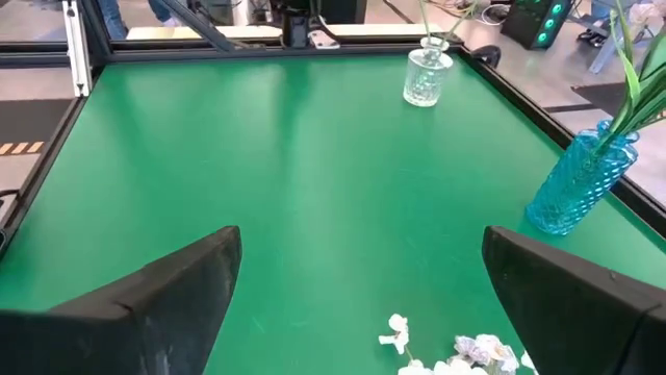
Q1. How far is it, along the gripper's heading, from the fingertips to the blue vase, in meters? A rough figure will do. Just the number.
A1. 0.22

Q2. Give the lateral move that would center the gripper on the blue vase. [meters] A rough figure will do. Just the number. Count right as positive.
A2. 0.25

